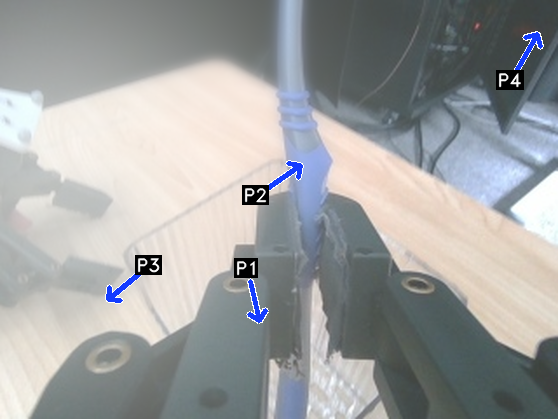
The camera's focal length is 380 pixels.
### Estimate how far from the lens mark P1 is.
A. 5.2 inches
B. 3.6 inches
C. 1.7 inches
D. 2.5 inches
D

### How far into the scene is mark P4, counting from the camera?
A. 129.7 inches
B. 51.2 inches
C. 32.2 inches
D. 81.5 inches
B

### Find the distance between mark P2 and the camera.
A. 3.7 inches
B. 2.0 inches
A

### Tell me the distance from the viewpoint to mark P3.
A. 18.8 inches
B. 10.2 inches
B

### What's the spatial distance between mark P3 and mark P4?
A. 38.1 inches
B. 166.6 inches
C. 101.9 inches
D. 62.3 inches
D

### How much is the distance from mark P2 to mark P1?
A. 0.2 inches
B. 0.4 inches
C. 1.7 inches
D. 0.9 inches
C

